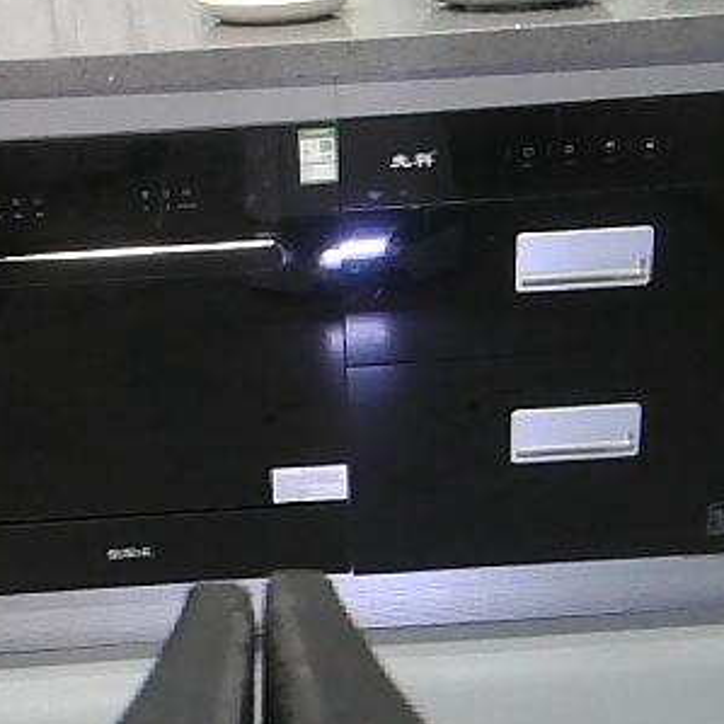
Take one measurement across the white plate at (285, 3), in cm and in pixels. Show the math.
Actual size: about 17.6 cm
Edge pixels: (202, 3), (342, 3)
Size in the image = 342 - 202 = 140 px
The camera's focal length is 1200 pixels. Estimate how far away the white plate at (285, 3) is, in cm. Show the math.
Depth = focal length * actual size / size in the image = 1200 * 17.6 / 140 = 150.9 cm
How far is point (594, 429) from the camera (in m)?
1.546
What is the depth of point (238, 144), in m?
1.385
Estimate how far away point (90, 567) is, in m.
1.603
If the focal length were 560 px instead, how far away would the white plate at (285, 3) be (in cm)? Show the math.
Depth = focal length * actual size / size in the image = 560 * 17.6 / 140 = 70.4 cm
